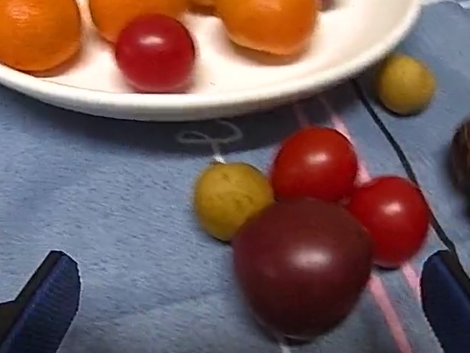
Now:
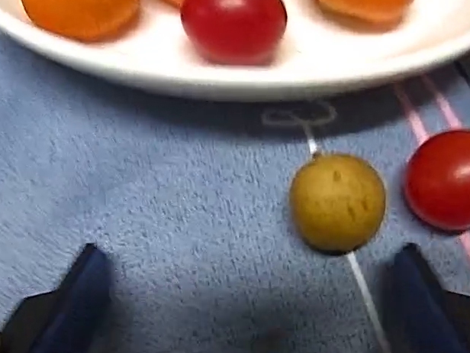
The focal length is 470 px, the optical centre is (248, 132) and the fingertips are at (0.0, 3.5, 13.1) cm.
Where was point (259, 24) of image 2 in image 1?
[174, 59]
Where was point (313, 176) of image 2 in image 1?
[209, 177]
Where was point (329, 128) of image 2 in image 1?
[234, 145]
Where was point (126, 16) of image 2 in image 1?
[69, 52]
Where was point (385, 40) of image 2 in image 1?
[284, 69]
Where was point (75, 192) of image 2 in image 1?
[23, 194]
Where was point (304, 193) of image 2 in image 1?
[201, 191]
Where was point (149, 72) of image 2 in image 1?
[86, 99]
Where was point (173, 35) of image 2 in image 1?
[107, 67]
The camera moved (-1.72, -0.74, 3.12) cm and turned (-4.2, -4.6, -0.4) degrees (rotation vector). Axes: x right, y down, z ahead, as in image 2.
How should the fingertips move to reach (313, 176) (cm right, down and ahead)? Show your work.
Same point in image 1: (209, 177)
Lens distortion: small
With the camera's turn undone = (209, 177) rotated by (4.2, 4.6, 0.4) degrees = (247, 142)
Shift in x = 247 - 313 = -66 px
Pixels from centre = 247 - 248 = -1 px
Depth = (focal length · move right - pixels from centre · move ahead) / shift = (470 · (-1.72) - (-1) · 3.12) / (-66) = (-808.4 - (-3.12)) / (-66) = -805.28 / (-66) = 12.2 cm
Right of the camera = (x - centre x) · depth / focal length = (313 - 248) · 12.2 / 470 = 1.7 cm
Down from the camera = (y - centre y) · depth / focal length = (176 - 132) · 12.2 / 470 = 1.1 cm
From the fingertips = (right, down, depth) - fingertips = (1.7, 1.1, 12.2) - (0.0, 3.5, 13.1) = (1.7, -2.4, -0.9) cm
Between the fingers? no
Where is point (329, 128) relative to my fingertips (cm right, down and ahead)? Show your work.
Same point in image 1: (234, 145)
Lens distortion: small
With the camera's turn undone = (234, 145) rotated by (4.2, 4.6, 0.4) degrees = (272, 111)
Shift in x = 272 - 329 = -57 px
Pixels from centre = 272 - 248 = 24 px
Depth = (focal length · move right - pixels from centre · move ahead) / shift = (470 · (-1.72) - 24 · 3.12) / (-57) = (-808.4 - 74.88) / (-57) = -883.28 / (-57) = 15.5 cm
Right of the camera = (x - centre x) · depth / focal length = (329 - 248) · 15.5 / 470 = 2.7 cm
Down from the camera = (y - centre y) · depth / focal length = (128 - 132) · 15.5 / 470 = -0.1 cm
From the fingertips = (right, down, depth) - fingertips = (2.7, -0.1, 15.5) - (0.0, 3.5, 13.1) = (2.7, -3.6, 2.4) cm
Between the fingers? no
